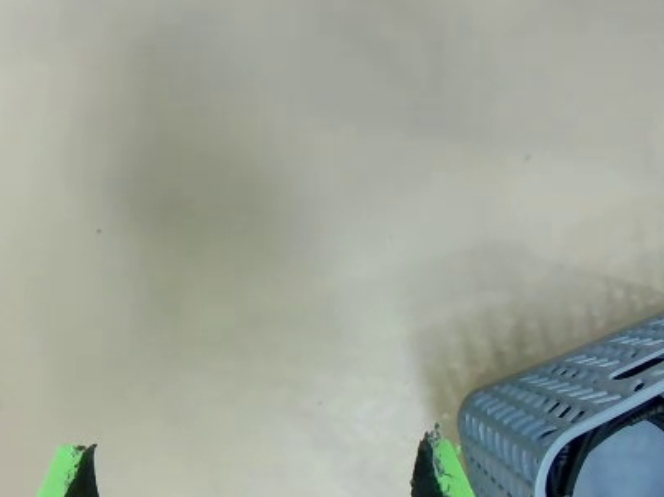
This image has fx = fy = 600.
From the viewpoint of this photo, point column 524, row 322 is thirty-five centimetres away.
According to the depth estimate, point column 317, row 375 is thirty-three centimetres from the camera.
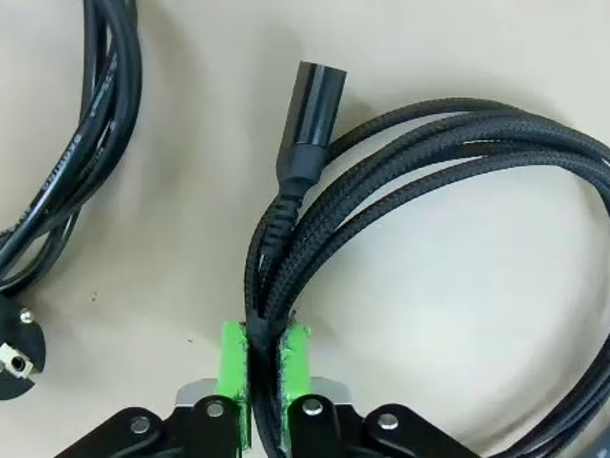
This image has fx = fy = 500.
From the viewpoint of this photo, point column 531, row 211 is seventeen centimetres away.
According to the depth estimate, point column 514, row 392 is twenty centimetres from the camera.
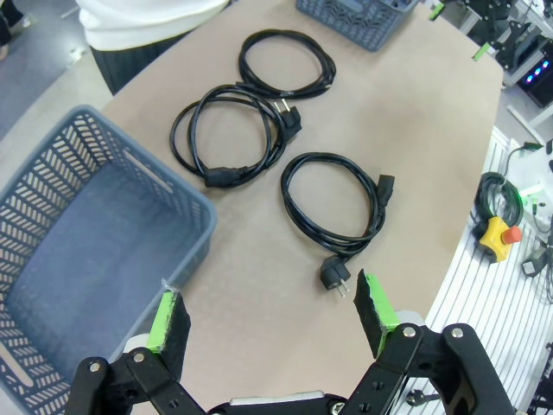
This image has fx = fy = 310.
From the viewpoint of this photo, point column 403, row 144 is fifty centimetres away.
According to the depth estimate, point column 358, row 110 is fifty centimetres from the camera.
